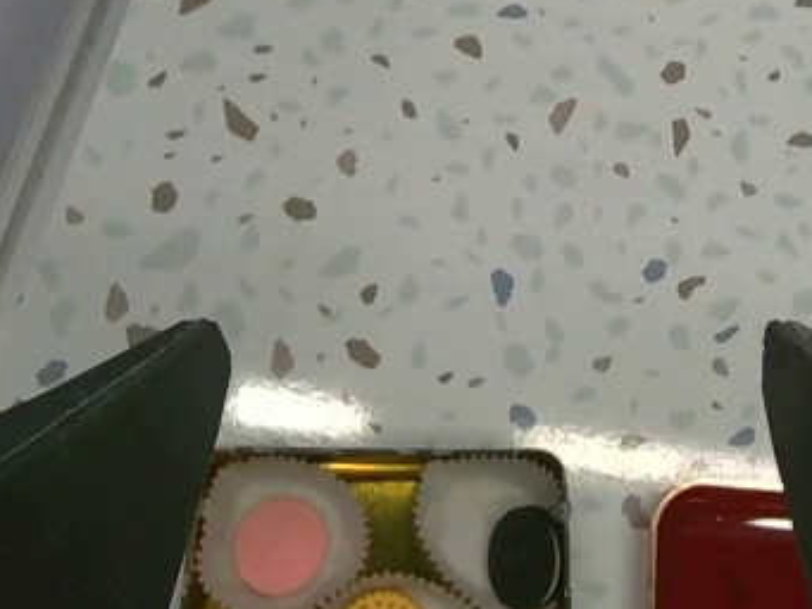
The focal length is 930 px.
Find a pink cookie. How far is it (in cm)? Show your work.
Pixel: (284, 534)
Edges: (282, 496), (282, 593)
Size in pixels = 593 - 496 = 97 px
True size: about 4.3 cm
Distance = focal length * true size / size in pixels = 930 * 4.3 / 97 = 41.2 cm
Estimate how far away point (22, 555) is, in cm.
8.8
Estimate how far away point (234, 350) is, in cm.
49.1
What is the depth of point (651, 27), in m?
0.607
